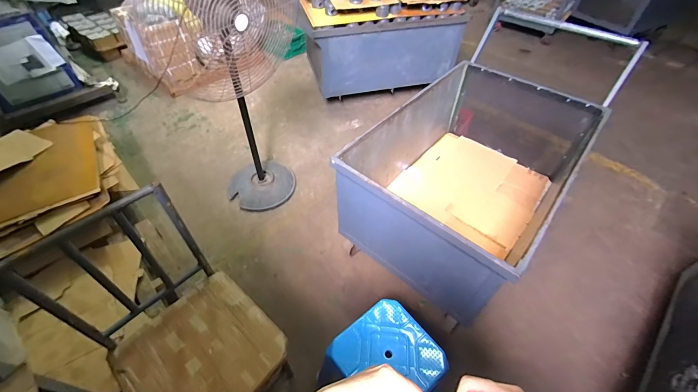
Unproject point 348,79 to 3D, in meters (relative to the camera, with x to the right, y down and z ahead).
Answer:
(-0.006, -0.839, 2.252)

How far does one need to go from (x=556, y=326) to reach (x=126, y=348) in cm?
169.1

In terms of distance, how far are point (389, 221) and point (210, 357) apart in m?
0.714

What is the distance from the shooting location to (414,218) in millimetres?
1052

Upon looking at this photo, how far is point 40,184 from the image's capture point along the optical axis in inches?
55.44

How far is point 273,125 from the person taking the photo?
7.427ft

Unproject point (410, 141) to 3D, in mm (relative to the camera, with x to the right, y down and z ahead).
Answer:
(319, -280, 1614)

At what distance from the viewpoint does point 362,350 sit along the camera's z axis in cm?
93.3

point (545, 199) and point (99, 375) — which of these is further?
point (545, 199)

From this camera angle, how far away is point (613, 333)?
1409 mm

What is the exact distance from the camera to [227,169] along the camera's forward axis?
2.035 m

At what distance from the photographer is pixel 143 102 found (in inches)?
94.92

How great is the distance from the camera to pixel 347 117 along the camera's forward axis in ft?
7.837

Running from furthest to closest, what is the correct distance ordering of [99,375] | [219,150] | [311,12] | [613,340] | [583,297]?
[219,150]
[311,12]
[583,297]
[613,340]
[99,375]

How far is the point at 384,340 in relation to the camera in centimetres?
96.0

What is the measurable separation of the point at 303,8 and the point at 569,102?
1594mm

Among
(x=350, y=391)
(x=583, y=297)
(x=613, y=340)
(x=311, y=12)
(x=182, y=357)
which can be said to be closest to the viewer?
(x=350, y=391)

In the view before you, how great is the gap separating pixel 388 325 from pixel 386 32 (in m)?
1.849

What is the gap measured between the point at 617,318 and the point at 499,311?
56.5 cm

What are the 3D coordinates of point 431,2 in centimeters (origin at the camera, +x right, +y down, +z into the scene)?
(52.4, -122.0, 197.5)

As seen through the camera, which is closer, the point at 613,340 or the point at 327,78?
the point at 613,340

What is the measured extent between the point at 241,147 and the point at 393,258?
1.436m

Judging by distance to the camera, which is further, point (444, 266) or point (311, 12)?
point (311, 12)
